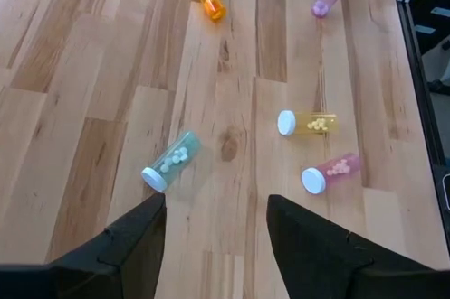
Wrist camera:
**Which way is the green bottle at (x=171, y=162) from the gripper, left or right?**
Left

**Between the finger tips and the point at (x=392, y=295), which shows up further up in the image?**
The finger tips

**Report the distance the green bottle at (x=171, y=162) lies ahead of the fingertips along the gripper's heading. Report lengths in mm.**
Around 167 mm

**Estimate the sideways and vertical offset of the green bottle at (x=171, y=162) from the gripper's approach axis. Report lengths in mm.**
34 mm to the left / 45 mm down

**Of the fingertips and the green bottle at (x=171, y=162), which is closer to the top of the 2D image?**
The green bottle at (x=171, y=162)

